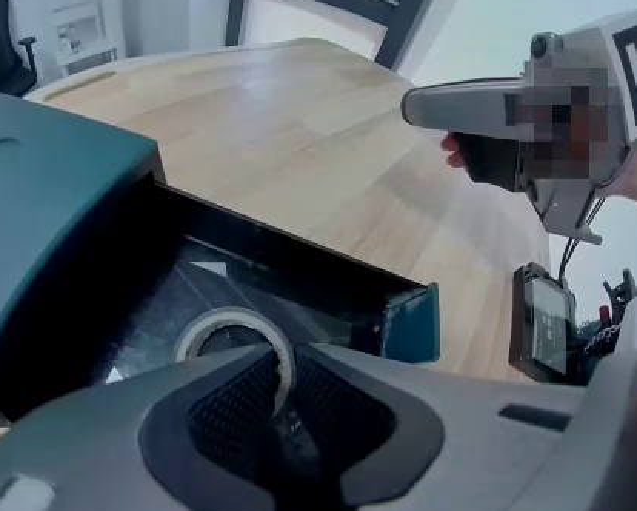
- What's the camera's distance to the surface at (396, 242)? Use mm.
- 205 mm.
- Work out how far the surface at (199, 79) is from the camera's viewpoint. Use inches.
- 9.9 in.
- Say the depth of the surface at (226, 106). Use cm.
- 23.2 cm.
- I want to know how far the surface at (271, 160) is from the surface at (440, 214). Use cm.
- 19.4 cm.
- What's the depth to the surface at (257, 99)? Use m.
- 0.259 m.
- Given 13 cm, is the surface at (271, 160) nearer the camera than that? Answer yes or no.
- No.
